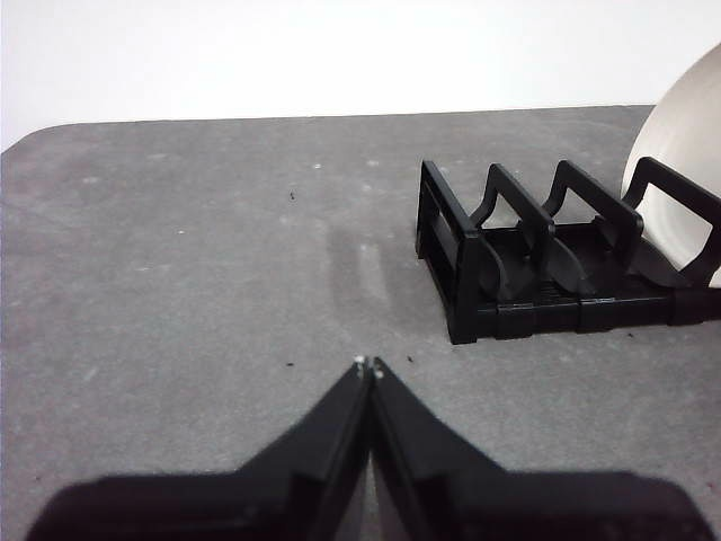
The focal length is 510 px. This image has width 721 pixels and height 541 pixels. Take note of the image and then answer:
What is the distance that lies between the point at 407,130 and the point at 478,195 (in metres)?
0.215

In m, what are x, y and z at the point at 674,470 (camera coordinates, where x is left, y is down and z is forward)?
(-0.144, 0.094, 0.242)

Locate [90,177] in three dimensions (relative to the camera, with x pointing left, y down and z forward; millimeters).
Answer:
(293, -99, 542)

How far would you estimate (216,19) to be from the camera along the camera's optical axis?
26.21 inches

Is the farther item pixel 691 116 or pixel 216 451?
pixel 691 116

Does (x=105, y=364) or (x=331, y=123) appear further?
(x=331, y=123)

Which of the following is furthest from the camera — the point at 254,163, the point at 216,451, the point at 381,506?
the point at 254,163

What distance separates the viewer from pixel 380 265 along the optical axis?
39.7cm

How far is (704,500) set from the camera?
0.227 metres

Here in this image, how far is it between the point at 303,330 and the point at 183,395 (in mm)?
82

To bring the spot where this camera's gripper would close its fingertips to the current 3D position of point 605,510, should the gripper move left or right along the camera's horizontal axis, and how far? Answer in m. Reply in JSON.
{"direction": "right", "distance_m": 0.024}

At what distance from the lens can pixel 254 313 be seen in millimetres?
343

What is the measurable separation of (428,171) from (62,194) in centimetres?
37.0

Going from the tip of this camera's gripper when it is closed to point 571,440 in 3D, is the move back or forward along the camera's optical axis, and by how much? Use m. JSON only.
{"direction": "forward", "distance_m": 0.124}

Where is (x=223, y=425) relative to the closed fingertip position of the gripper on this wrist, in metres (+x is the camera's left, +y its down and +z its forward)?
(0.074, 0.052, 0.130)

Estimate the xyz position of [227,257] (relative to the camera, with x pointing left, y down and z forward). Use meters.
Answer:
(0.112, -0.011, 0.405)

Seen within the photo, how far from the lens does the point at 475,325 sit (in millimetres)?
313

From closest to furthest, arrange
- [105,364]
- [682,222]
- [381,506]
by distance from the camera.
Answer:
1. [381,506]
2. [105,364]
3. [682,222]

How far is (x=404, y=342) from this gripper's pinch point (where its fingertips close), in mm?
189

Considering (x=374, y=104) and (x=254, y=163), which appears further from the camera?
(x=374, y=104)

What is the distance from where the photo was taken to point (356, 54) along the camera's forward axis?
708 mm

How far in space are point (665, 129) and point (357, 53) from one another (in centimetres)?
43.0

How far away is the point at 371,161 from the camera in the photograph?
586 mm

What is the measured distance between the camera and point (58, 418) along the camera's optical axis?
26.6 cm

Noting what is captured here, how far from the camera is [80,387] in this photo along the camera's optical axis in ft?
0.934

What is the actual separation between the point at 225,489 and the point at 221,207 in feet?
1.482

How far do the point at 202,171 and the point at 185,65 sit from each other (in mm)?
224
